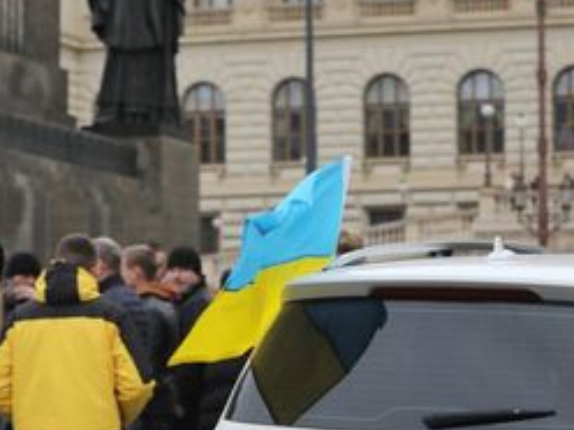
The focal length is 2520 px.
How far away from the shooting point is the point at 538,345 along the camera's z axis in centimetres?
754

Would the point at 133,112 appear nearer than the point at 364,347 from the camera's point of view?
No

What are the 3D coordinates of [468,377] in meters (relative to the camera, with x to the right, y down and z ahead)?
(0.55, 0.49, 7.56)

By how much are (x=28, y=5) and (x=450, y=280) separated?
1600 centimetres

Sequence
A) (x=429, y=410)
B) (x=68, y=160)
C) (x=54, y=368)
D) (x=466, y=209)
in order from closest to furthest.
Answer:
(x=429, y=410), (x=54, y=368), (x=68, y=160), (x=466, y=209)

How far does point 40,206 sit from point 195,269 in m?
6.84

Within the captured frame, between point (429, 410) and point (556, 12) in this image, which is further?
point (556, 12)

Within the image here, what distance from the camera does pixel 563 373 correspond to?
7472mm

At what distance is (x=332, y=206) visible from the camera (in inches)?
494

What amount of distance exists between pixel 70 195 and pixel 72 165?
0.32 meters

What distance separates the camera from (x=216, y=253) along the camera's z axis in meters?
68.1

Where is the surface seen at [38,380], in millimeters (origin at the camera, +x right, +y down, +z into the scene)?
(-1036, 689, 10492)

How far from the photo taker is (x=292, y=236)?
40.6 feet

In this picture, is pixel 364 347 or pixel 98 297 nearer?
pixel 364 347

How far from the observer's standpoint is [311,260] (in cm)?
1236

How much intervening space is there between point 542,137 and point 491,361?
191ft

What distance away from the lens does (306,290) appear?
7997mm

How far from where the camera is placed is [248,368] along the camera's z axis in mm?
8104

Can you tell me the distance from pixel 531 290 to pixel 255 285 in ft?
16.8

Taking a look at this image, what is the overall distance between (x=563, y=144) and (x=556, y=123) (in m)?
0.80

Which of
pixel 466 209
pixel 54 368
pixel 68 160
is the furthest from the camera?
pixel 466 209

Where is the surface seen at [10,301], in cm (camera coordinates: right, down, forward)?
(-157, 49, 1433)

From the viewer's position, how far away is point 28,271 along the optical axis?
1392 centimetres
